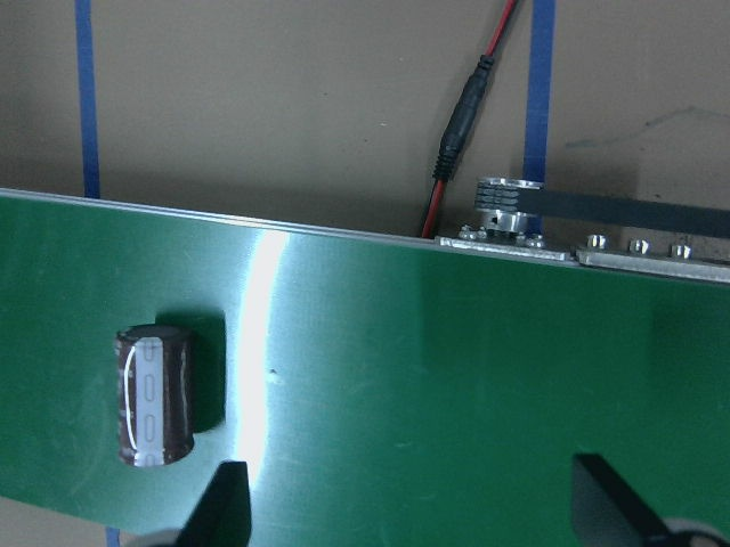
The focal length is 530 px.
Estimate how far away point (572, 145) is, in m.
0.245
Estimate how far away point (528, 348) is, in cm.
19.5
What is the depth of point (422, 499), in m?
0.212
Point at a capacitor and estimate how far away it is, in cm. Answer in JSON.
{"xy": [153, 352], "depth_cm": 21.1}
